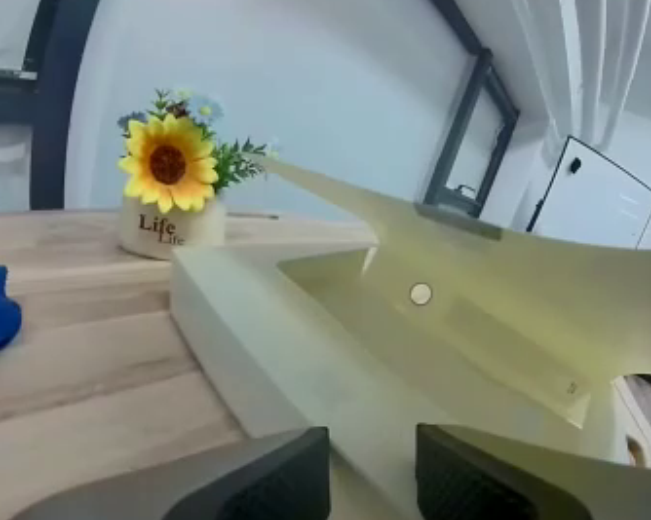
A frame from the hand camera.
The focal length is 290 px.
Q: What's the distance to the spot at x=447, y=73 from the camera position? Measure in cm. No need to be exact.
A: 128 centimeters.
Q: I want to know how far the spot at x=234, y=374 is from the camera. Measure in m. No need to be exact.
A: 0.14 meters.
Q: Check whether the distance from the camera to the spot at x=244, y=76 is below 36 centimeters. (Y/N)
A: N.
